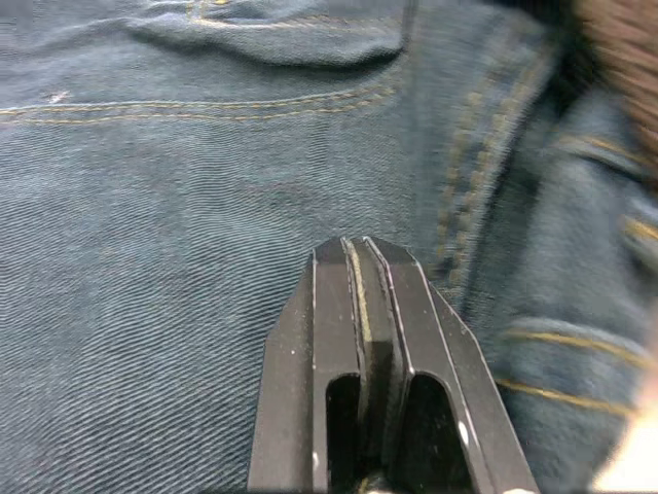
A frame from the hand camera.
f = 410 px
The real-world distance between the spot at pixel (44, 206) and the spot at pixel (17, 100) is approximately 6.3 centimeters.
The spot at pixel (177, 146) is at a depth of 13.5 centimeters.
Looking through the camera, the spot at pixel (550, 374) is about 6.7 centimeters away.
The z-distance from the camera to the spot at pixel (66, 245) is 11.5 centimeters.
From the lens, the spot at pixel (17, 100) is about 15.4 centimeters away.
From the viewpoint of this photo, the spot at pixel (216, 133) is 13.7 centimeters away.
